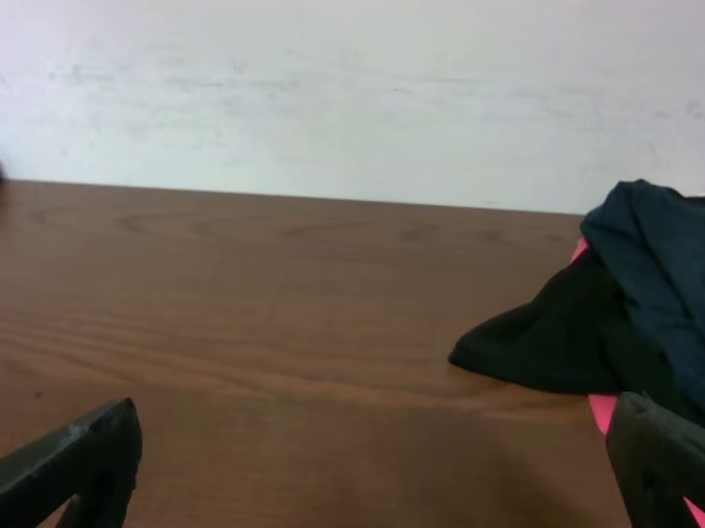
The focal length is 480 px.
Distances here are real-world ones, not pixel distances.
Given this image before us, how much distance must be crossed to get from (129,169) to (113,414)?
62.9cm

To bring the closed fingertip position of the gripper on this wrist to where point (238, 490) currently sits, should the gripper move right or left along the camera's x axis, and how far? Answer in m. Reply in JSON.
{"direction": "left", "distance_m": 0.067}

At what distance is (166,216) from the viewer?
578 millimetres

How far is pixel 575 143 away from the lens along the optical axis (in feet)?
1.835

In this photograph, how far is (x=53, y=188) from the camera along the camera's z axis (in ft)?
2.132

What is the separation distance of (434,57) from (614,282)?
0.306 metres

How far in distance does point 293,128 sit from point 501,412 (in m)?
0.416

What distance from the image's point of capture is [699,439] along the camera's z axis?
0.071 metres

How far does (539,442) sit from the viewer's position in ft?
0.977

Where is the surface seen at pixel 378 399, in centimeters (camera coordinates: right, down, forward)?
(1.8, 9.4, 33.0)

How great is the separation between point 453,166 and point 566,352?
312 millimetres

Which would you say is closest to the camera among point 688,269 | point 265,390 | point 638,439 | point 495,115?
point 638,439

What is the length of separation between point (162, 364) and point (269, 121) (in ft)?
1.113

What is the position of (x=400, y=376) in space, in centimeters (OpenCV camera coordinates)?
(3.5, 8.2, 34.9)

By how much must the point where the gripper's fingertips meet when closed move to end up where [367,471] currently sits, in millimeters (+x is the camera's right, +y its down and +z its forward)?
(6, 88, 186)

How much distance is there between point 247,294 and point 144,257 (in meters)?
0.133

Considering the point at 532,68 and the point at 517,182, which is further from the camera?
the point at 517,182

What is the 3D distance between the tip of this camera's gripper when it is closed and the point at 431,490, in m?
0.204

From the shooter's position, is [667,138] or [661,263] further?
[667,138]

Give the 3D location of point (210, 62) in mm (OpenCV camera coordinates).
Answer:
(-164, -235, 557)

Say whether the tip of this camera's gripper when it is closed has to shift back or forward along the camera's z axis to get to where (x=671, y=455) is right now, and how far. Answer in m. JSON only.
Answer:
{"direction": "back", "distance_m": 0.020}

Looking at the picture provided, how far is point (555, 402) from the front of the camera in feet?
1.073

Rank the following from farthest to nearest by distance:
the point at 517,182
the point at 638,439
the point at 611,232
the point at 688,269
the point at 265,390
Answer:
the point at 517,182
the point at 611,232
the point at 688,269
the point at 265,390
the point at 638,439

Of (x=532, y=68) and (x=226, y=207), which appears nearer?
(x=532, y=68)

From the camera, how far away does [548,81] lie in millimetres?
528

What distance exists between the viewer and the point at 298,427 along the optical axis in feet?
1.014

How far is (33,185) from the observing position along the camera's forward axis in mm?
659
